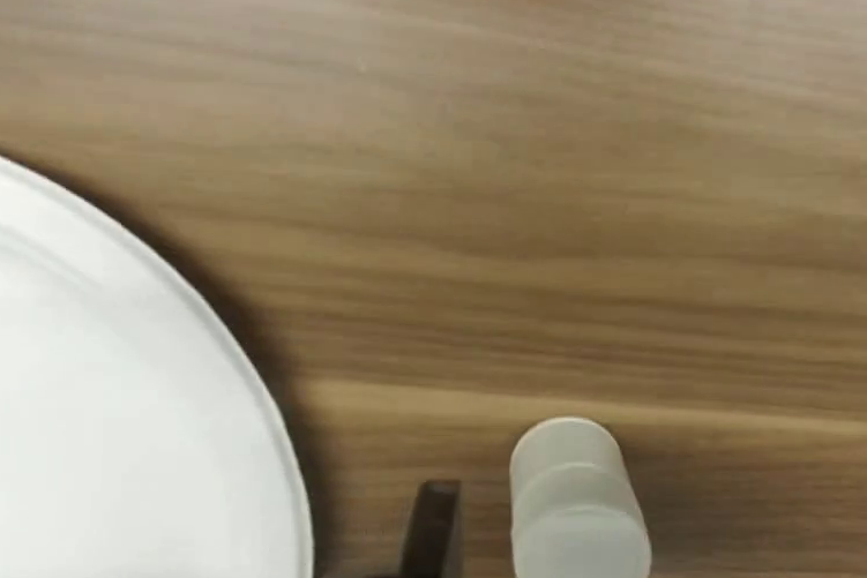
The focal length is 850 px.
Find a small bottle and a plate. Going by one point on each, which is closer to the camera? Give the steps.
Small bottle: pixel (578, 530), depth ≈ 19.3 cm
Plate: pixel (20, 437), depth ≈ 23.8 cm
Compare the depths: 19.3 < 23.8
Closer to the camera: small bottle
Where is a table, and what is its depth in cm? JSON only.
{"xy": [769, 263], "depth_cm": 22.7}
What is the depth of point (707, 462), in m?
0.249
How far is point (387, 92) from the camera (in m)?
0.208
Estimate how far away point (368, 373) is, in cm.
23.6
